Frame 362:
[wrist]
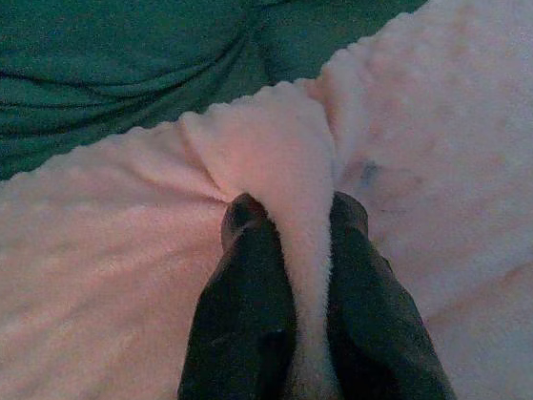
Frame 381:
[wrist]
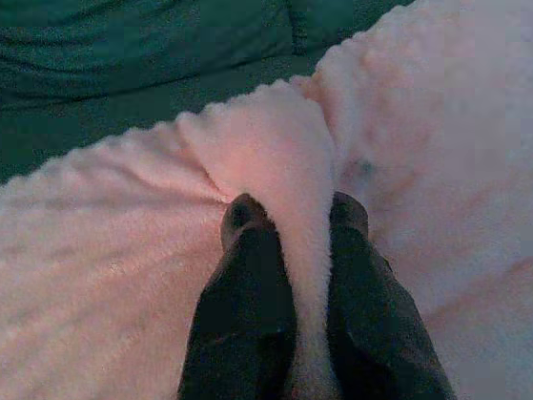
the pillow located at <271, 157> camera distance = 91 mm
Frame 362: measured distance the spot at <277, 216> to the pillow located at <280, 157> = 17 mm
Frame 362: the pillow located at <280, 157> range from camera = 88 mm
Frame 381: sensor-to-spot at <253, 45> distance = 549 mm
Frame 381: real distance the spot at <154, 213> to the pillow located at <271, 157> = 39 mm
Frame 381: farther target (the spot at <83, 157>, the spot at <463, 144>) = the spot at <83, 157>
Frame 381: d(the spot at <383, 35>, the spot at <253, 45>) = 446 mm
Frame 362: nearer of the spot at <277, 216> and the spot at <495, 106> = the spot at <277, 216>
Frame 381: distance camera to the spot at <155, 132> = 138 mm
